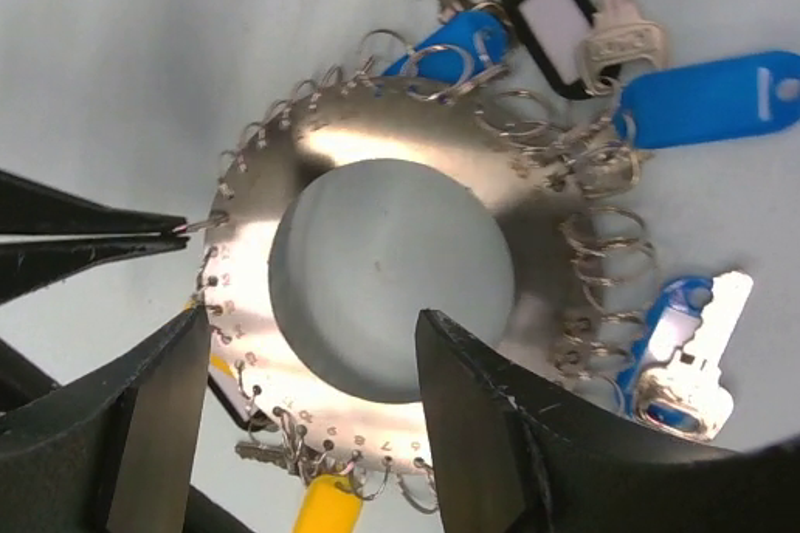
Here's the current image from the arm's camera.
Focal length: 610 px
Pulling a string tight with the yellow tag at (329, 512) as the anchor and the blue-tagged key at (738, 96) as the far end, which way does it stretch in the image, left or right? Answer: Right.
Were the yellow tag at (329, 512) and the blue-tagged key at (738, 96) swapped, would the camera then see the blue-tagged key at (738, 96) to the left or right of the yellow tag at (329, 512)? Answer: Left.
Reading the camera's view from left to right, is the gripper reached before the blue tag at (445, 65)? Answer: Yes.
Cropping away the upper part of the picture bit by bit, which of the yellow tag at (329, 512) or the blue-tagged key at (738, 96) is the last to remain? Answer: The yellow tag.
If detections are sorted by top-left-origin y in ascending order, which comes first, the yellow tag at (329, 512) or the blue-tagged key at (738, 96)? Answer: The blue-tagged key.
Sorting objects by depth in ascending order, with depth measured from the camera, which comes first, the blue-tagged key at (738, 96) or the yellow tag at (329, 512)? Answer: The blue-tagged key.
